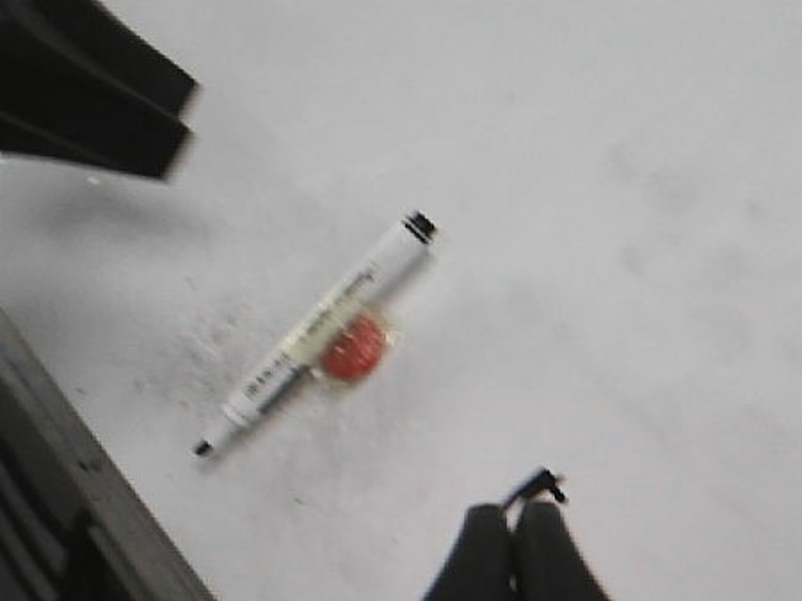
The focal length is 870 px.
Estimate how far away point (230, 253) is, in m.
0.433
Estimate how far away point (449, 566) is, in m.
0.093
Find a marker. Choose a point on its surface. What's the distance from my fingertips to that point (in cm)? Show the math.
Where the fingertips would meet: at (524, 564), depth ≈ 11.7 cm
Marker: at (402, 248), depth ≈ 39.8 cm
Ahead = object depth - fingertip depth = 39.8 - 11.7 = 28.1 cm
Right of the fingertips ≈ -5.4 cm
Down from the fingertips ≈ -6.9 cm
Straight-line distance = √(ahead² + right² + down²) = √(28.1² + (-5.4)² + (-6.9)²) = 29.4 cm
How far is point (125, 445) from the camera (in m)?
0.408
